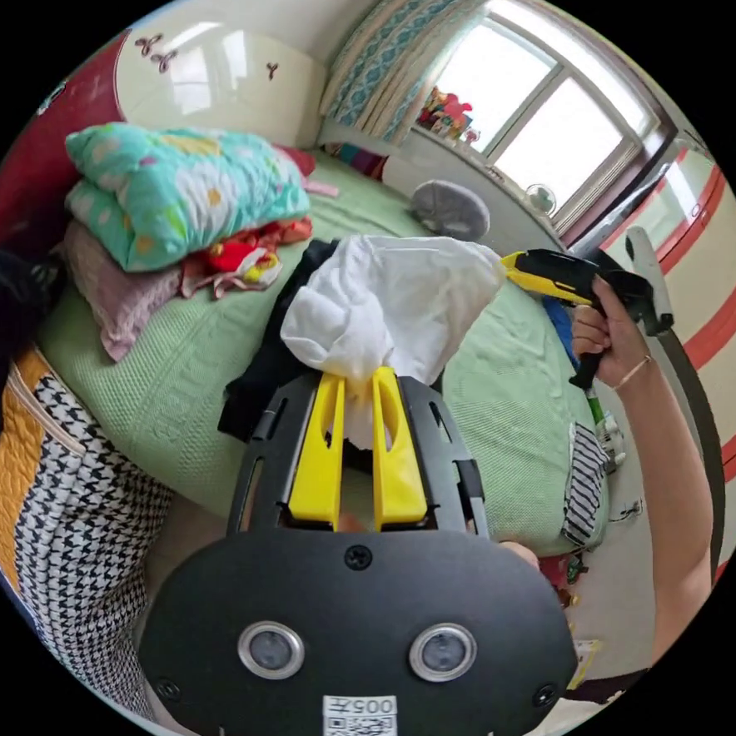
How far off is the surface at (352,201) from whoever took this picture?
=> 106.9 cm.
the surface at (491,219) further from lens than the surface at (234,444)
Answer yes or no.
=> Yes.
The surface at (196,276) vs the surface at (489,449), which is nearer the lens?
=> The surface at (196,276).
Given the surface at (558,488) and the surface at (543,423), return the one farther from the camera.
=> The surface at (543,423).
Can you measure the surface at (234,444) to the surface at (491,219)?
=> 225.8 cm.
